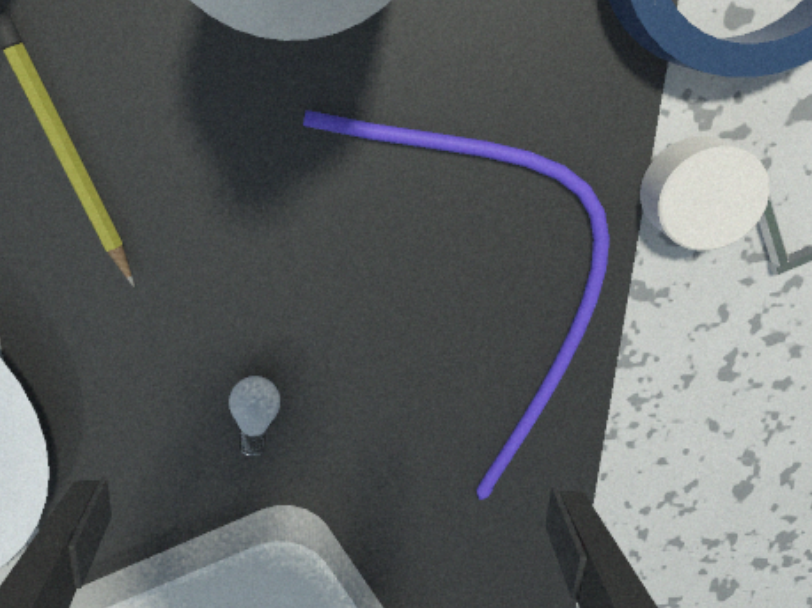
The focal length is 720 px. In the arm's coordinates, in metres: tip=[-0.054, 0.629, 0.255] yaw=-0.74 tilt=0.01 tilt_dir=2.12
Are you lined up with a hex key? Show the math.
Hex key: at (779, 247)
Going straight down, the gripper lands at: (341, 186)
Gap right in the image ≈ 0.185 m
Gap up in the image ≈ -0.019 m
Image right, in the arm's axes = (cos(yaw), sin(yaw)) = (cos(-0.74), sin(-0.74)) = (0.738, -0.674)
Image up, in the arm's axes = (-sin(yaw), cos(yaw)) = (0.674, 0.738)
Move = gap right × image right + gap up × image up = 0.185 × (0.738, -0.674) + (-0.019) × (0.674, 0.738) = (0.124, -0.139) m
New position = tip + move = (-0.054, 0.629) + (0.124, -0.139) = (0.070, 0.490) m
Length of the move = √(0.124² + (-0.139)²) = 0.186 m
Lined up (within 0.02 m)? 0.186 ≥ 0.02, so no
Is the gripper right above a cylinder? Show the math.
Cylinder: at (704, 192)
Going straight down, the gripper lands at: (341, 186)
Gap right in the image ≈ 0.141 m
Gap up in the image ≈ 0.008 m
Image right, in the arm's axes = (cos(yaw), sin(yaw)) = (cos(-0.74), sin(-0.74)) = (0.738, -0.674)
Image up, in the arm's axes = (-sin(yaw), cos(yaw)) = (0.674, 0.738)
Move = gap right × image right + gap up × image up = 0.141 × (0.738, -0.674) + 0.008 × (0.674, 0.738) = (0.109, -0.089) m
New position = tip + move = (-0.054, 0.629) + (0.109, -0.089) = (0.055, 0.540) m
Length of the move = √(0.109² + (-0.089)²) = 0.141 m
Lined up (within 0.02 m)? 0.141 ≥ 0.02, so no
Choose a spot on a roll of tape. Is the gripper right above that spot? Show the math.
Roll of tape: at (796, 31)
Going straight down, the gripper lands at: (341, 186)
Gap right in the image ≈ 0.159 m
Gap up in the image ≈ 0.068 m
Image right, in the arm's axes = (cos(yaw), sin(yaw)) = (cos(-0.74), sin(-0.74)) = (0.738, -0.674)
Image up, in the arm's axes = (-sin(yaw), cos(yaw)) = (0.674, 0.738)
Move = gap right × image right + gap up × image up = 0.159 × (0.738, -0.674) + 0.068 × (0.674, 0.738) = (0.163, -0.057) m
New position = tip + move = (-0.054, 0.629) + (0.163, -0.057) = (0.109, 0.572) m
Length of the move = √(0.163² + (-0.057)²) = 0.173 m
Lined up (within 0.02 m)? 0.173 ≥ 0.02, so no
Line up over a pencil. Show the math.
Pencil: at (59, 139)
Going straight down, the gripper lands at: (341, 186)
Gap right in the image ≈ -0.113 m
Gap up in the image ≈ 0.019 m
Image right, in the arm's axes = (cos(yaw), sin(yaw)) = (cos(-0.74), sin(-0.74)) = (0.738, -0.674)
Image up, in the arm's axes = (-sin(yaw), cos(yaw)) = (0.674, 0.738)
Move = gap right × image right + gap up × image up = -0.113 × (0.738, -0.674) + 0.019 × (0.674, 0.738) = (-0.071, 0.090) m
New position = tip + move = (-0.054, 0.629) + (-0.071, 0.090) = (-0.125, 0.719) m
Length of the move = √((-0.071)² + 0.090²) = 0.115 m
Lined up to begin with (within 0.02 m)? 0.115 ≥ 0.02, so no
